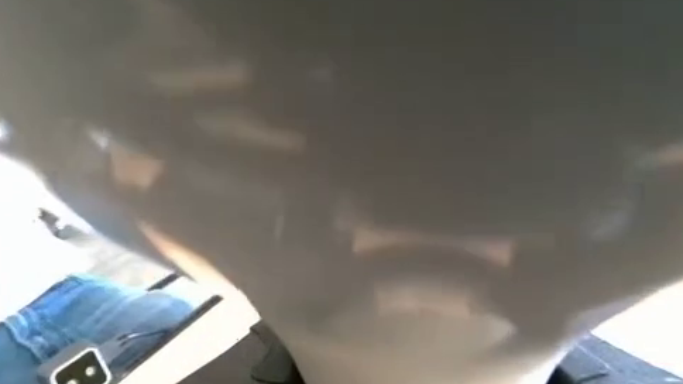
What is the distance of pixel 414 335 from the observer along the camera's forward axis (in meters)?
0.06

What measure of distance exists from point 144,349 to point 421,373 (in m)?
0.50

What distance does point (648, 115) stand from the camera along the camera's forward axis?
0.05 meters

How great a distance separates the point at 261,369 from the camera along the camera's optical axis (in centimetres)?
6.8

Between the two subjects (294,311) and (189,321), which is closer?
(294,311)

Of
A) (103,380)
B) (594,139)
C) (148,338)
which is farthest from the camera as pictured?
(148,338)

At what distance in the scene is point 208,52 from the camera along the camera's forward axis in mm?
52

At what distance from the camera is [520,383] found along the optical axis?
0.06 m

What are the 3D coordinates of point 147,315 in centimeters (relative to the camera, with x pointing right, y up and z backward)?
(-23.7, -15.2, -56.3)

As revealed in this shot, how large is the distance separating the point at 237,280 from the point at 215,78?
2.6 centimetres

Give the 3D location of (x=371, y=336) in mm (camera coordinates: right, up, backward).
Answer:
(4, -19, -60)

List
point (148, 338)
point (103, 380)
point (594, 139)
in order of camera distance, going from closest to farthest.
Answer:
point (594, 139), point (103, 380), point (148, 338)

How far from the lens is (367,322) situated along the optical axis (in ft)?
0.20

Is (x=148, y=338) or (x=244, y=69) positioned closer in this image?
(x=244, y=69)

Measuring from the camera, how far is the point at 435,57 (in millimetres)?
49

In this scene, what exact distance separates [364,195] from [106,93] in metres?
0.03

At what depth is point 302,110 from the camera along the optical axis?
5.2 centimetres

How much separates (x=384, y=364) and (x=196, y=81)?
0.139 ft

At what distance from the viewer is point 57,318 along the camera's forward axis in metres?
0.61

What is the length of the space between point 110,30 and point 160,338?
51.4cm

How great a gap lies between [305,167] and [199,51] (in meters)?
0.02

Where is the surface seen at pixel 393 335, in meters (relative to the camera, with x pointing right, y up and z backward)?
(0.007, -0.019, -0.059)

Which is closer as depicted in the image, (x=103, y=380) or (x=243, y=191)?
(x=243, y=191)
